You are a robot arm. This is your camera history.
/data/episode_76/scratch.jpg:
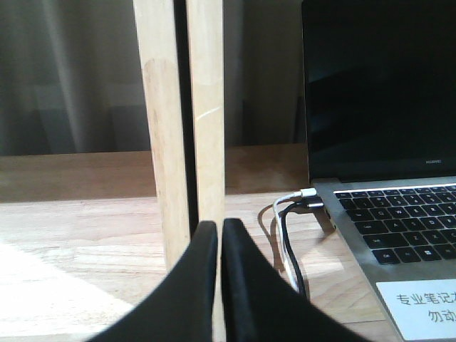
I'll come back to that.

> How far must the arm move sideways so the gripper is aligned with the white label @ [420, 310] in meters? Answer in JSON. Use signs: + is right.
{"right_m": 0.152}
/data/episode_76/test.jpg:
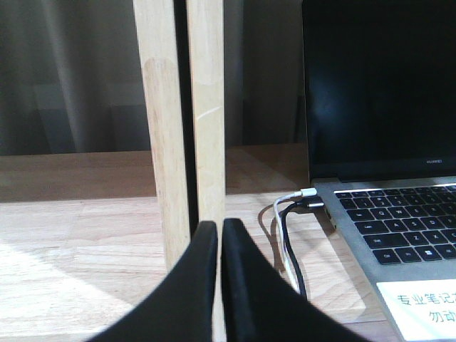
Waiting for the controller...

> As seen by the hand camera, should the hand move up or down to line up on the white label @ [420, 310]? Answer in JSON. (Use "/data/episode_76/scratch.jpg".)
{"answer": "down"}
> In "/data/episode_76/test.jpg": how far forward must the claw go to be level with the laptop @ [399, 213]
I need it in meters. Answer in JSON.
{"answer_m": 0.213}
